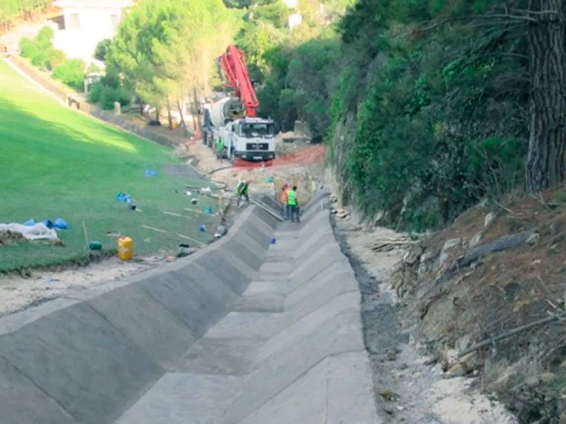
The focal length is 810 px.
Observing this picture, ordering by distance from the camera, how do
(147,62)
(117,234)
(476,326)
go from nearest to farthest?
1. (476,326)
2. (117,234)
3. (147,62)

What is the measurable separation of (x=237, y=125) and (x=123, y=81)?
31614 mm

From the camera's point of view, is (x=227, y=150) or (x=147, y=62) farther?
(x=147, y=62)

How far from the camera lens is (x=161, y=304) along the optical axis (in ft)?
46.9

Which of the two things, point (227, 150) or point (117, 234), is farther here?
point (227, 150)

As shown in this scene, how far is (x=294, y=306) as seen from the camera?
16452 mm

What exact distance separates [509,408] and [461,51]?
11460 millimetres

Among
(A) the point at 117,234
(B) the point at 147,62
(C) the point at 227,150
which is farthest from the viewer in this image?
(B) the point at 147,62

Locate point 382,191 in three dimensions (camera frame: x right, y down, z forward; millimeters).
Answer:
(2775, -571, 22441)

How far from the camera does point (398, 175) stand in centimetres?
2006

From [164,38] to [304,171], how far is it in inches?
1164

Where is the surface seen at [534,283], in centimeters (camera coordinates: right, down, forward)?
(275, 78, 880)

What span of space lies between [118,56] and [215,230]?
54.2 m

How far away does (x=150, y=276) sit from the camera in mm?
15140

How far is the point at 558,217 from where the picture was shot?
10.8 m

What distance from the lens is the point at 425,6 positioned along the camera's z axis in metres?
14.3

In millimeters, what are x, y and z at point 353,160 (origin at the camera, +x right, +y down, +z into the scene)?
(2307, -1663, 26234)

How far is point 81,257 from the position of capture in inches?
660

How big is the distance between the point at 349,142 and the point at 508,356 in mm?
23226

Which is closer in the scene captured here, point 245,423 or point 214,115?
point 245,423

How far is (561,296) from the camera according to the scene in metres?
8.09

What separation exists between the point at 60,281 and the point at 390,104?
11.1 meters

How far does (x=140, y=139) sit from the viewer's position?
63214 millimetres
